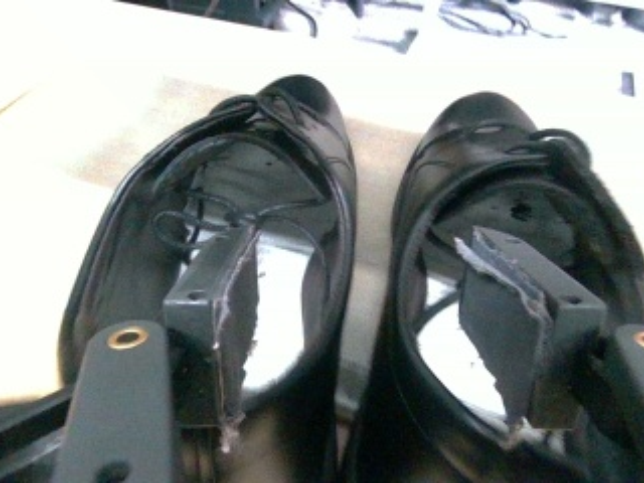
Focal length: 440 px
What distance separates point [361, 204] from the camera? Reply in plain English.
Point [361, 204] lies at roughly 271 mm from the camera.
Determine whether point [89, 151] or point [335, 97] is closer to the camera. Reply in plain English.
Looking at point [89, 151] and point [335, 97], the camera sits closer to point [89, 151].
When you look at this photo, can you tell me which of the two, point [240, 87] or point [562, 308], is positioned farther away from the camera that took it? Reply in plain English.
Out of point [240, 87] and point [562, 308], the one further from the camera is point [240, 87].
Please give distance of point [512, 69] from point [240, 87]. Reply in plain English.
The distance from point [512, 69] to point [240, 87] is 232 mm.
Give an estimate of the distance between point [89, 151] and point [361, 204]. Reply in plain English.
From point [89, 151] to point [361, 204] it is 189 mm.
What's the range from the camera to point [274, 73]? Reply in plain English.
From where the picture was taken, point [274, 73] is about 362 mm away.
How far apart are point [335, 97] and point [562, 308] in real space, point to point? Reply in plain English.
Straight-line distance, point [335, 97] to point [562, 308]: 300 mm.
